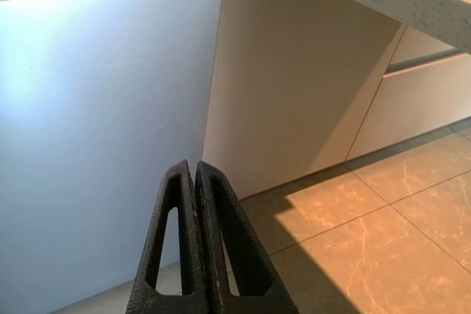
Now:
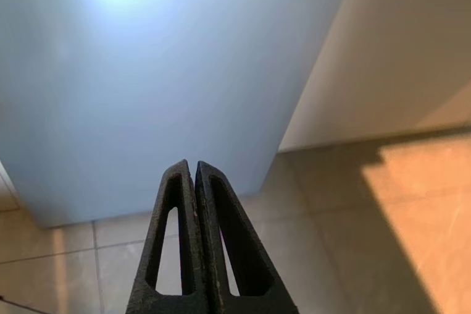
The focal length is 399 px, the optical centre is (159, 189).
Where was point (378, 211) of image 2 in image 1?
[299, 250]
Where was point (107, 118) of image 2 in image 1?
[24, 209]
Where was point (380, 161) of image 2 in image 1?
[288, 204]
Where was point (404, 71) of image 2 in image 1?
[283, 123]
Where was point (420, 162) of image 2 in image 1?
[322, 199]
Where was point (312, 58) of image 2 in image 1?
[202, 122]
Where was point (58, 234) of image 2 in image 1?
out of view
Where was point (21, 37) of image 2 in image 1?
out of view
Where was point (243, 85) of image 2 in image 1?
[148, 155]
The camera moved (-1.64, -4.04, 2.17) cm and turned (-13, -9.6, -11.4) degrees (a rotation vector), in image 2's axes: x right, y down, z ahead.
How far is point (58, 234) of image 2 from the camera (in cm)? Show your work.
Same point in image 1: out of view, so can't triangulate
Depth ≈ 104.2 cm
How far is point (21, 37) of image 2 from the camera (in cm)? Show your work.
Same point in image 1: out of view, so can't triangulate
Depth ≈ 56.3 cm
